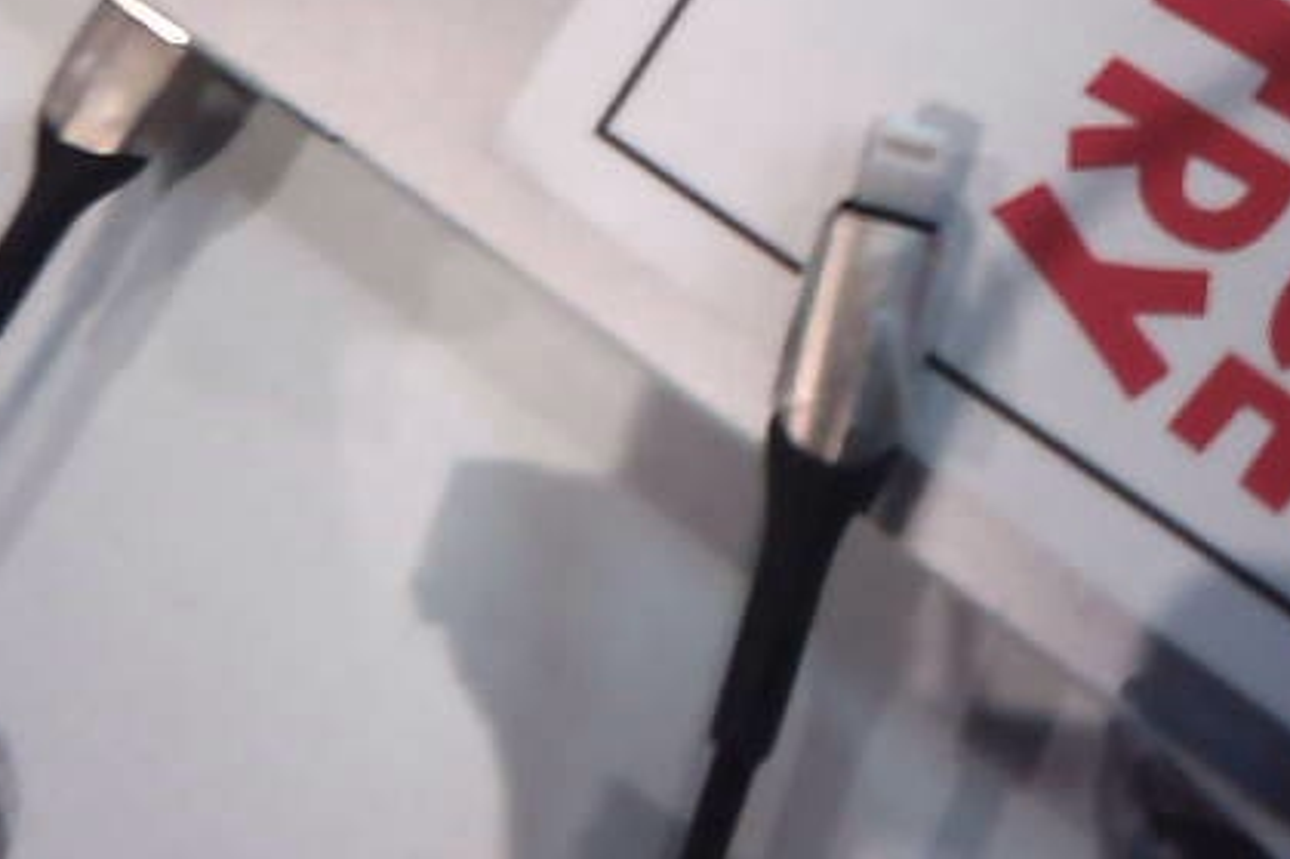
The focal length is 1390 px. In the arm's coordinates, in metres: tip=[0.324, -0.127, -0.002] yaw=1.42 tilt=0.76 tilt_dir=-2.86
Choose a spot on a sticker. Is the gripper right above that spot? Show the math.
Sticker: at (1254, 161)
Spot straight below the gripper: (737, 691)
Gap right in the picture ≈ 0.048 m
Gap up in the picture ≈ 0.046 m
Picture right, in the arm's axes = (cos(yaw), sin(yaw)) = (cos(1.42), sin(1.42)) = (0.150, 0.989)
Picture up, in the arm's axes = (-sin(yaw), cos(yaw)) = (-0.989, 0.150)
Move = gap right * picture right + gap up * picture up = 0.048 * (0.150, 0.989) + 0.046 * (-0.989, 0.150) = (-0.038, 0.054) m
Goal = tip + move = (0.324, -0.127) + (-0.038, 0.054) = (0.286, -0.073) m
Length of the move = sqrt((-0.038)^2 + 0.054^2) = 0.066 m
Lined up (within 0.02 m)? 0.066 >= 0.02, so no
